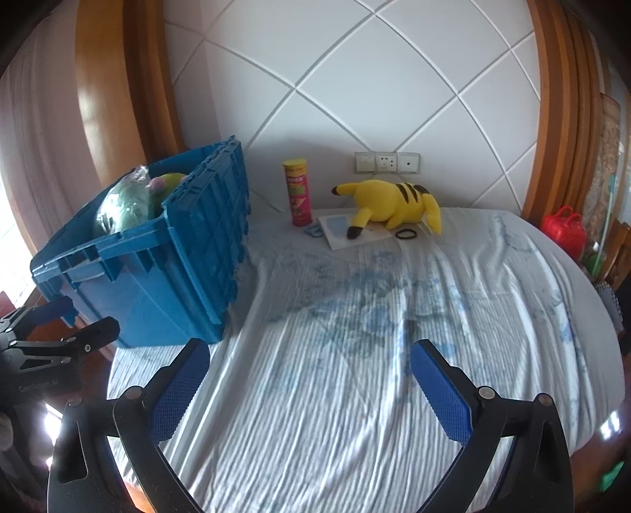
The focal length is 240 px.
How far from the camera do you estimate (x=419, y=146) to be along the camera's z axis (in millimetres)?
758

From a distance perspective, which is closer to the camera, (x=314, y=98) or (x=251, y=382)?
(x=251, y=382)

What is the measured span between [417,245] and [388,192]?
0.569 ft

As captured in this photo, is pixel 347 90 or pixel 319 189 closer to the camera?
pixel 347 90

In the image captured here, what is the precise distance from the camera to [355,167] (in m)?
0.83

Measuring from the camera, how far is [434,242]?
0.63 m

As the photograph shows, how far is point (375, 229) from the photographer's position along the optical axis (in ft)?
2.30

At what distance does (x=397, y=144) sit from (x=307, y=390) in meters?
0.83

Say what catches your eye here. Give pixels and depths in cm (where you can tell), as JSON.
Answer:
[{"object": "red case", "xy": [564, 231]}, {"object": "blue plastic crate", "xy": [166, 284], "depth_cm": 32.0}, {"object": "yellow Pikachu plush", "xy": [389, 203], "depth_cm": 65.6}, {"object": "booklet", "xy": [338, 238], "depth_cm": 67.5}, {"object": "snack tube", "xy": [298, 191], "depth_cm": 68.9}, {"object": "black hair tie", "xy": [406, 234]}]

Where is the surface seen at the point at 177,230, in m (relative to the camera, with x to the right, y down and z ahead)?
(-0.157, -0.046, 0.254)

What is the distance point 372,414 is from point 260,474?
7.78 inches

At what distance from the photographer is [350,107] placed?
692 mm

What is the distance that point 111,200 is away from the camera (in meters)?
0.36

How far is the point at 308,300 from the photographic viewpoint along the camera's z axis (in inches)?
20.57

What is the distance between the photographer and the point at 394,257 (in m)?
0.60

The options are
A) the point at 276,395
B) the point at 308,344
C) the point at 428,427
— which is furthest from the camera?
the point at 308,344

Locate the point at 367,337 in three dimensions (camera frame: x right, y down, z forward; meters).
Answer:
(0.107, 0.127, 0.435)

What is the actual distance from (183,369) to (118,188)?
491 millimetres
